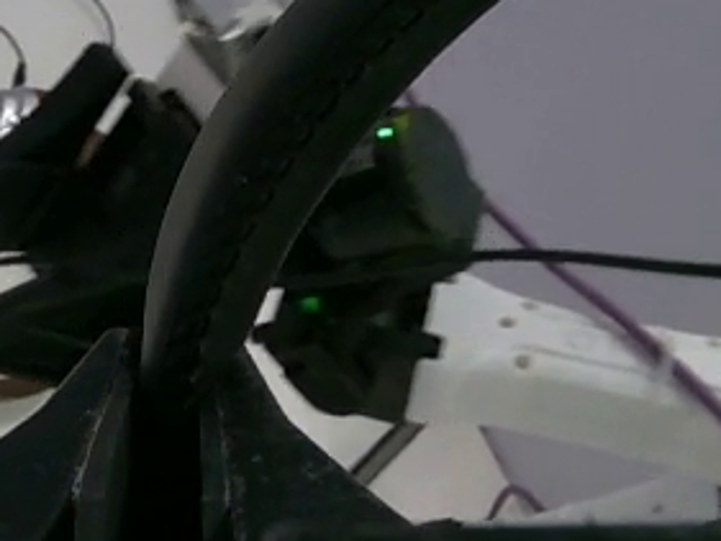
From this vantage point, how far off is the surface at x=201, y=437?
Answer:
Approximately 10.0 centimeters.
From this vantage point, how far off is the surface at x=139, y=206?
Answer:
Approximately 37.8 centimeters.
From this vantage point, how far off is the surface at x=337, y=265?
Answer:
Approximately 42.9 centimeters.
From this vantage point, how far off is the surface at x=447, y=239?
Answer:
Approximately 41.7 centimeters.
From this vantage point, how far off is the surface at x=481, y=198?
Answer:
Approximately 45.0 centimeters.
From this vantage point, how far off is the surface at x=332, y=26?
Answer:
Approximately 10.7 centimeters.
